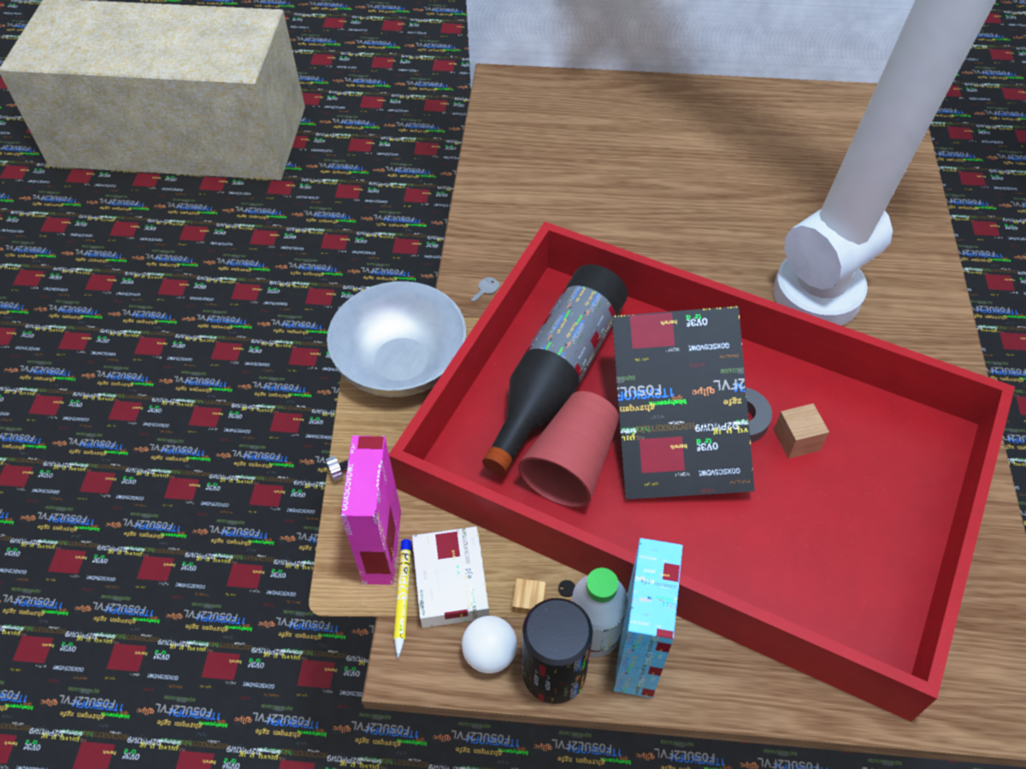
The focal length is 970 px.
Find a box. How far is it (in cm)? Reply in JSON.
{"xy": [450, 577], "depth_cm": 103.4}
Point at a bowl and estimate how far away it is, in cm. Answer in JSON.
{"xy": [396, 337], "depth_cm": 125.2}
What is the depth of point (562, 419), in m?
1.088
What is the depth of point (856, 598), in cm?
104.3
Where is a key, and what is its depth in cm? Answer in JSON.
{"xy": [486, 288], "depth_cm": 130.4}
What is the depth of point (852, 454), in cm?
114.7
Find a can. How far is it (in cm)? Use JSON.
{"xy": [556, 649], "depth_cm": 89.3}
